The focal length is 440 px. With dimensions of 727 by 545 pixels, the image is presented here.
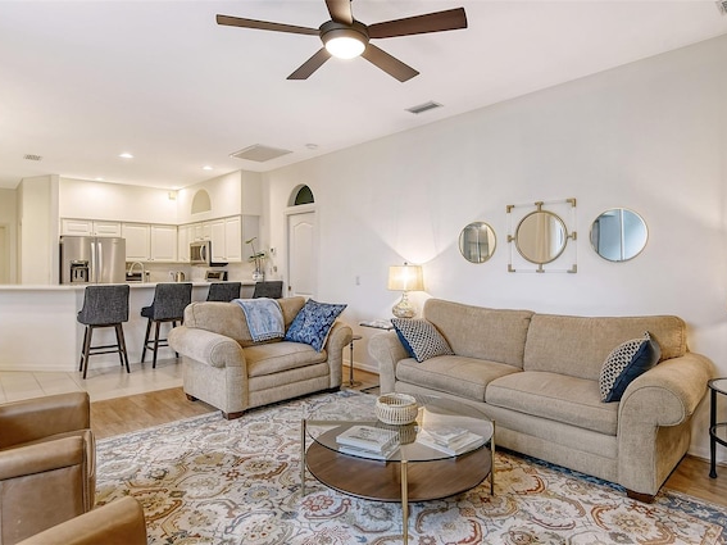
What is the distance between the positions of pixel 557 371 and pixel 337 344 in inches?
79.2

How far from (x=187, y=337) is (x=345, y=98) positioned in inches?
99.2

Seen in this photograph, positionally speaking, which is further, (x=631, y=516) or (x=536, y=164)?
(x=536, y=164)

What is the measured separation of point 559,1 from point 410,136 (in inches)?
92.5

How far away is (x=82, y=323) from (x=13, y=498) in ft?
12.9

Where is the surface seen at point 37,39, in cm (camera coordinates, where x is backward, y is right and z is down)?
(-288, -212, -152)

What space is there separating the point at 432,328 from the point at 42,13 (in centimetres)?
341

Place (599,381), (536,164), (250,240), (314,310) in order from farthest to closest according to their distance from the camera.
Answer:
(250,240) > (314,310) > (536,164) > (599,381)

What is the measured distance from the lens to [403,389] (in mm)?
3533

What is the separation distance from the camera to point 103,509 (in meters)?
1.27

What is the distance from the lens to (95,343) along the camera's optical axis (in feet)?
17.7

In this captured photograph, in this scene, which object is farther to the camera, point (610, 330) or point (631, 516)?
point (610, 330)

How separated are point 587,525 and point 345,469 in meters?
1.21

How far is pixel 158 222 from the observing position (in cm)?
823

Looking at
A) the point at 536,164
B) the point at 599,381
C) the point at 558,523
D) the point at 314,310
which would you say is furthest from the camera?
the point at 314,310

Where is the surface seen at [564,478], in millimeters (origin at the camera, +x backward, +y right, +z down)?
(-2574, 1203, 1231)

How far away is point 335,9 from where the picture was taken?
2.12 metres

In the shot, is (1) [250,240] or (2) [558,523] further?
(1) [250,240]

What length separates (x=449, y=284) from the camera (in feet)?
14.4

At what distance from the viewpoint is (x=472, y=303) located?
13.7 feet

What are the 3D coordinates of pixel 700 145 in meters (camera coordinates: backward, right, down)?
(-2.89, 2.27, -0.85)

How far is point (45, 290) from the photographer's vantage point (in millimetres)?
5129

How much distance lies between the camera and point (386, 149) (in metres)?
5.00
